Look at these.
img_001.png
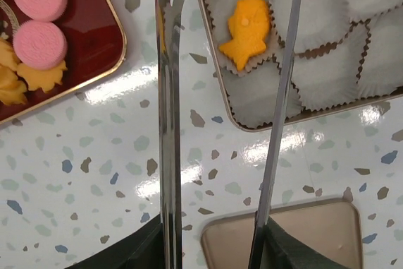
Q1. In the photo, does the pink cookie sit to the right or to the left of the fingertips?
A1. Left

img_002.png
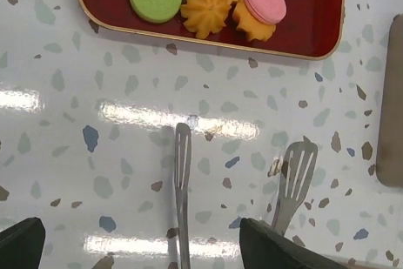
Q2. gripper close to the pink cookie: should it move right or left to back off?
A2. Left

